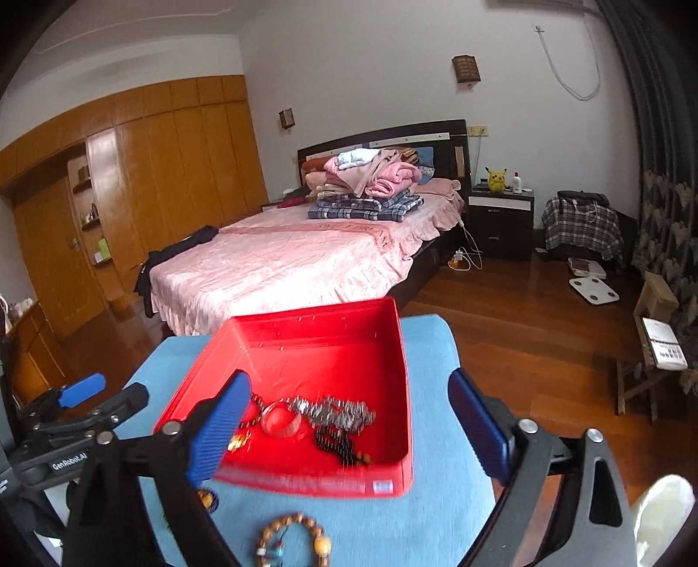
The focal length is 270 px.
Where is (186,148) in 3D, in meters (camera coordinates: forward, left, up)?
(2.460, 1.986, 1.817)

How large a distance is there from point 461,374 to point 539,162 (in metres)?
2.237

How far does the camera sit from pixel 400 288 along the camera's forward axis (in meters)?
1.302

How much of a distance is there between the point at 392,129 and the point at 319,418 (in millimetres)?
2455

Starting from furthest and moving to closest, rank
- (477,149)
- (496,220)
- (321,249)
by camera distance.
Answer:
(477,149)
(496,220)
(321,249)

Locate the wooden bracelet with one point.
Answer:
(292,541)

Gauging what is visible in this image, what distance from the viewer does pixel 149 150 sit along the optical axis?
209.1cm

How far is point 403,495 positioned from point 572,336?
1206 millimetres

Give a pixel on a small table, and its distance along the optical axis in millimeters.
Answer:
(432, 393), 279 millimeters

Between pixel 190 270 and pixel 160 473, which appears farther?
pixel 190 270

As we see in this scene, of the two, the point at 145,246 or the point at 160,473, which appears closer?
the point at 160,473

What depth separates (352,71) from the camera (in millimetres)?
1937

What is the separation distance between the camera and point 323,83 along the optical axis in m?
2.184

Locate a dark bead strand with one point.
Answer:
(340, 445)

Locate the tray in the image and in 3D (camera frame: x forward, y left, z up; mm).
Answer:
(306, 332), at (378, 62, -50)

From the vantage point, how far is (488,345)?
1.014m

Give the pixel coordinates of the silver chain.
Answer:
[336, 410]

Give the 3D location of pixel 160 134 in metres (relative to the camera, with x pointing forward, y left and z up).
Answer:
(2.124, 2.216, 1.906)

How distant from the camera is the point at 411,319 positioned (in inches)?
16.42

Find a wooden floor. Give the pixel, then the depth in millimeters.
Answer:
(524, 314), 1125 millimeters

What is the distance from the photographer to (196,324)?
0.811m

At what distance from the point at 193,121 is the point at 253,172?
1.190 meters

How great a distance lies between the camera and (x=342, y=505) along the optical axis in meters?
0.181
